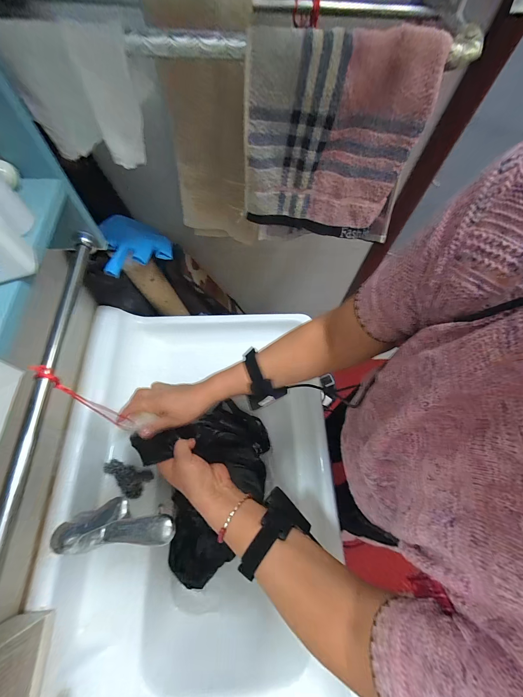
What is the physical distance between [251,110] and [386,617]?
51.0cm

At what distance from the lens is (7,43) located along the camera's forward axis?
241 millimetres

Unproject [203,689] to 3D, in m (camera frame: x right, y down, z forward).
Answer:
(-0.091, 0.529, 0.422)

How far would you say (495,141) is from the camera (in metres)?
0.689

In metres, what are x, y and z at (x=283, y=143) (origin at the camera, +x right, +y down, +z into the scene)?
(0.026, -0.250, 0.331)

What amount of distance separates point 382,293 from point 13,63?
1.356 feet

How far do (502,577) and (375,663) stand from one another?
0.148m

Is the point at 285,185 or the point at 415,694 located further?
the point at 285,185

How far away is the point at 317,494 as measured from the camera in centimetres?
52.5

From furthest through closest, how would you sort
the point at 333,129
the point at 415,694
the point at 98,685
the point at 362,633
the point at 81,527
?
the point at 98,685 → the point at 81,527 → the point at 333,129 → the point at 362,633 → the point at 415,694

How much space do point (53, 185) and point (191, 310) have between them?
0.441 metres

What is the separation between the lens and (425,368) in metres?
0.226

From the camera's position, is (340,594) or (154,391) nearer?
(340,594)

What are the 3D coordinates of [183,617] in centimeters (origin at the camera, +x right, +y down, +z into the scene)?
(-14.3, 49.6, 49.9)

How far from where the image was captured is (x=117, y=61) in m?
0.256

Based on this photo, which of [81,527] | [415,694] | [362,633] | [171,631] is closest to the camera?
[415,694]

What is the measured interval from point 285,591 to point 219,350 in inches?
17.89

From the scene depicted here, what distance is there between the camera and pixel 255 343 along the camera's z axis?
2.128ft

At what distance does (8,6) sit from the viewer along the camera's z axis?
0.304 metres

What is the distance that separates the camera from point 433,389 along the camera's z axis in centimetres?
21.5

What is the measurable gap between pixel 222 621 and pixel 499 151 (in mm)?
1257

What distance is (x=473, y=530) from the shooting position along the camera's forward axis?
0.184 m

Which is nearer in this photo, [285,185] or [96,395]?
[285,185]
